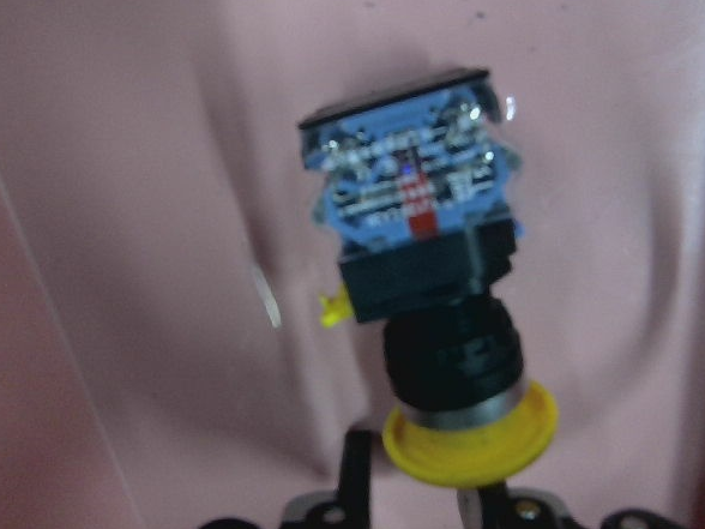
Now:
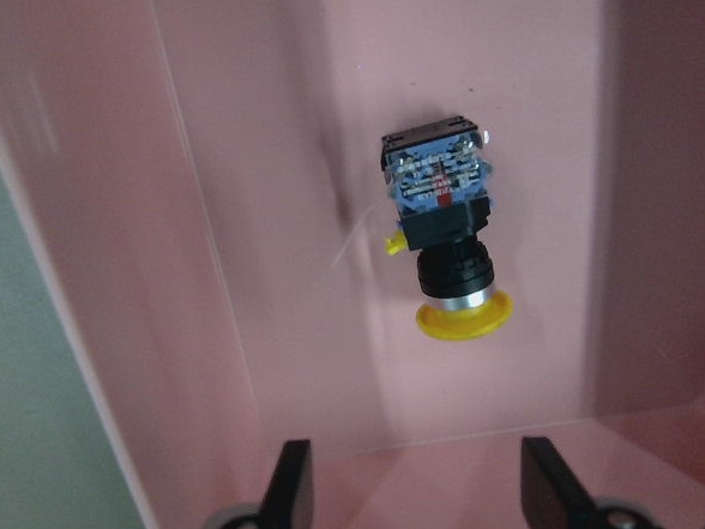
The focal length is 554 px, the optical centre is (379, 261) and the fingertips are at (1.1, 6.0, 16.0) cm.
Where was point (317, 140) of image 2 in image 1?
[202, 117]
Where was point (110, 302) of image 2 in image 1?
out of view
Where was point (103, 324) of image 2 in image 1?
out of view
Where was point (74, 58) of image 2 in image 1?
out of view
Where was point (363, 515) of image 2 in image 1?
out of view
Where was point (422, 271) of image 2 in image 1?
[389, 358]
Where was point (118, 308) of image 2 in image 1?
out of view
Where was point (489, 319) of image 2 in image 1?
[515, 444]
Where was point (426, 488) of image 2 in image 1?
out of view
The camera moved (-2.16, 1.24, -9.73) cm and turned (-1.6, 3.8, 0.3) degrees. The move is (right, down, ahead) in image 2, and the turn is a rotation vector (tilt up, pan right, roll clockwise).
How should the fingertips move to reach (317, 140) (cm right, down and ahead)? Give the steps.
Match in image 1: (202, 117)
Lens distortion: small
With the camera's turn undone = (202, 117) rotated by (1.6, -3.8, -0.3) degrees = (158, 98)
Parallax in x = 158 - 317 = -159 px
Pixels from centre = 158 - 379 = -221 px
Depth = (focal length * move right - pixels from centre * move ahead) / parallax = (554 * (-2.16) - (-221) * (-9.73)) / (-159) = (-1196.64 - 2150.33) / (-159) = -3346.97 / (-159) = 21.1 cm
Right of the camera = (x - centre x) * depth / focal length = (317 - 379) * 21.1 / 554 = -2.4 cm
Down from the camera = (y - centre y) * depth / focal length = (140 - 261) * 21.1 / 554 = -4.6 cm
Offset = (right, down, depth) - fingertips = (-2.4, -4.6, 21.1) - (1.1, 6.0, 16.0) = (-3.5, -10.6, 5.1) cm
Would closing now pinch that exact spot? no
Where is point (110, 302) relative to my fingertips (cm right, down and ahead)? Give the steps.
Match in image 1: out of view, so can't triangulate
Estimated depth ~ 14.5 cm
Right of the camera = (x - centre x) * depth / focal length = (110 - 379) * 14.5 / 554 = -7.0 cm
Down from the camera = (y - centre y) * depth / focal length = (302 - 261) * 14.5 / 554 = 1.1 cm
Offset = (right, down, depth) - fingertips = (-7.0, 1.1, 14.5) - (1.1, 6.0, 16.0) = (-8.1, -4.9, -1.5) cm
Would closing now pinch that exact spot? no
